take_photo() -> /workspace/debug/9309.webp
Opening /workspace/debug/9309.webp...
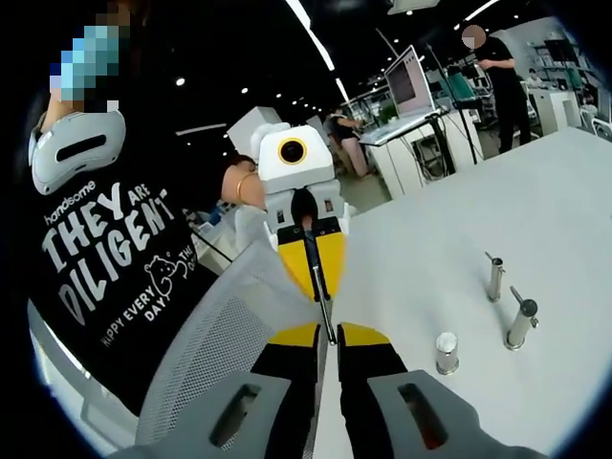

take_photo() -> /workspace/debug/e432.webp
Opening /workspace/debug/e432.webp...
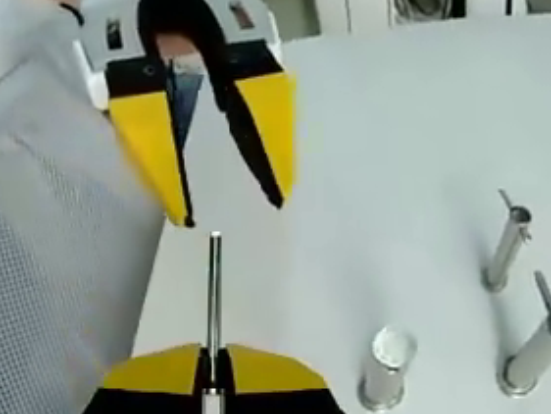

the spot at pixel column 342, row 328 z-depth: 24.3 centimeters
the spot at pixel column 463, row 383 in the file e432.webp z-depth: 20.3 centimeters
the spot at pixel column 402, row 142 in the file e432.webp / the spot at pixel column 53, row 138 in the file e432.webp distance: 28.9 centimeters
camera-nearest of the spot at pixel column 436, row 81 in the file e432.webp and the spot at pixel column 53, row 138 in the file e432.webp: the spot at pixel column 53, row 138 in the file e432.webp
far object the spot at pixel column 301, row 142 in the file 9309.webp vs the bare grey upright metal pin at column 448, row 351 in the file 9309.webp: the spot at pixel column 301, row 142 in the file 9309.webp
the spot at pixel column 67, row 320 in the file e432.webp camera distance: 27.2 centimeters
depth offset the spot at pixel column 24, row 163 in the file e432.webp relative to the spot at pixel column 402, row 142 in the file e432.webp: -9.9 centimeters
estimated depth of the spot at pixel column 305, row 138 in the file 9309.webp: 18.0 centimeters
